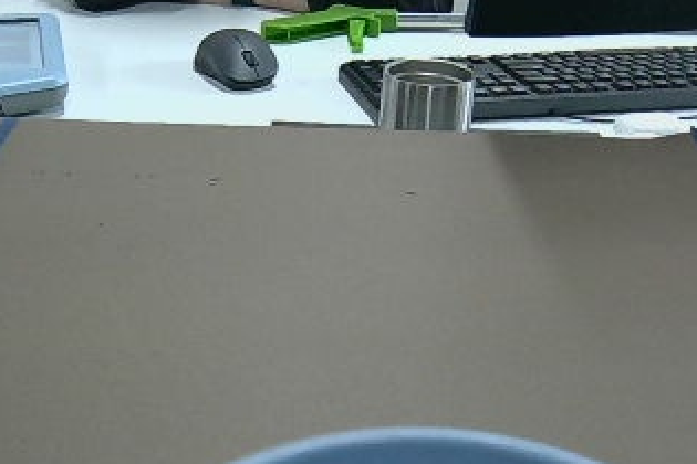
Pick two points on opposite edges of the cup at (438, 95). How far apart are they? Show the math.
True size: about 5.6 cm
Edge pixels: (381, 95), (472, 95)
Apparent size = 472 - 381 = 91 px
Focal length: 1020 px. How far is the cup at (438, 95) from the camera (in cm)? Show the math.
Depth = focal length * true size / apparent size = 1020 * 5.6 / 91 = 62.8 cm
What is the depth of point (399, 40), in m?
1.121
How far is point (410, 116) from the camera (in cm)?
62.5
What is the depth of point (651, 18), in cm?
68.0
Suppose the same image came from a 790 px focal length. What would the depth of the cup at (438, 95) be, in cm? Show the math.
Depth = focal length * true size / apparent size = 790 * 5.6 / 91 = 48.6 cm
